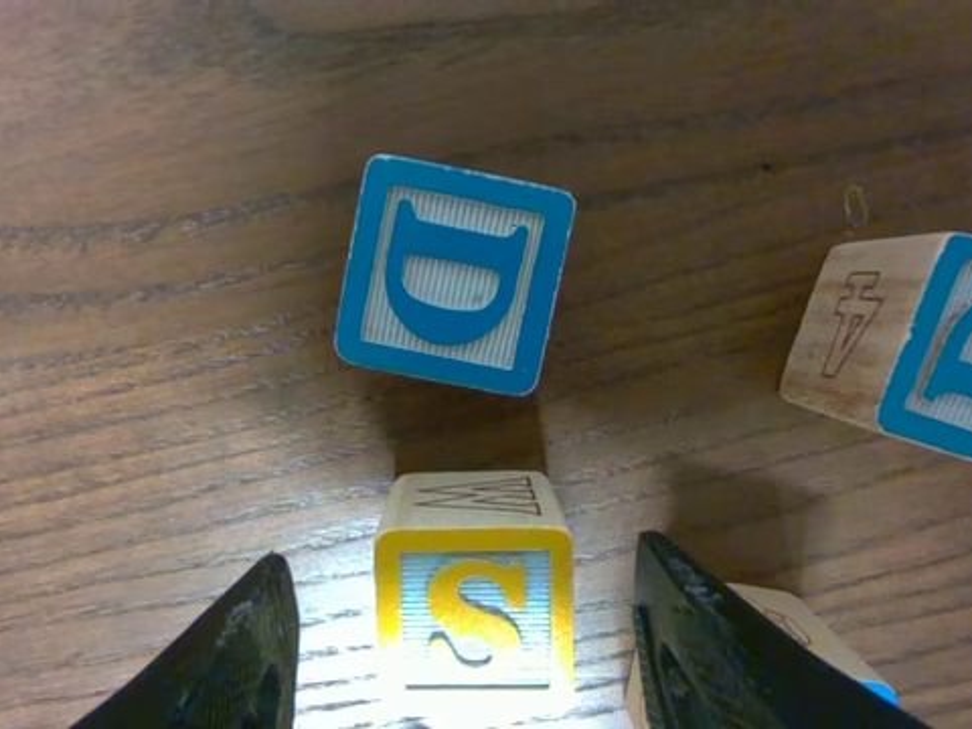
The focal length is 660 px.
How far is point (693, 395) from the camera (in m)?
0.125
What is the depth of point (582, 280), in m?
0.123
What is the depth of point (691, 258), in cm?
12.3
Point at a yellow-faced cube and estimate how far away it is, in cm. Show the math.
Location: (476, 543)
Endpoints: (377, 592), (572, 592)
Span in the image = 572 - 377 = 195 px
Real span ≈ 2.9 cm
Distance = focal length × real span / span in the image = 660 × 2.9 / 195 = 9.8 cm
